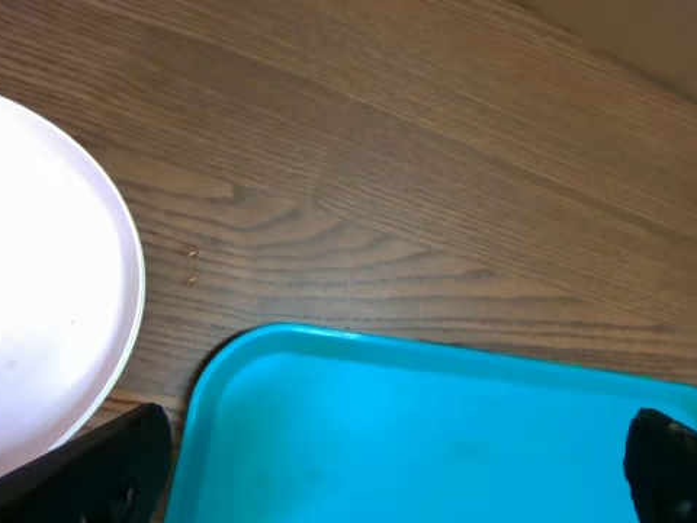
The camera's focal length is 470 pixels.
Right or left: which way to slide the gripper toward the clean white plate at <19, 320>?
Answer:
left
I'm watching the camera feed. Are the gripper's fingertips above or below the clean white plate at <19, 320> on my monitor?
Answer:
below
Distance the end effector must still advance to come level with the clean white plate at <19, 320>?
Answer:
~11.0 centimeters
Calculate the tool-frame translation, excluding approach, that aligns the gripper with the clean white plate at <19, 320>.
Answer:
left: 17.4 centimeters; down: 4.6 centimeters
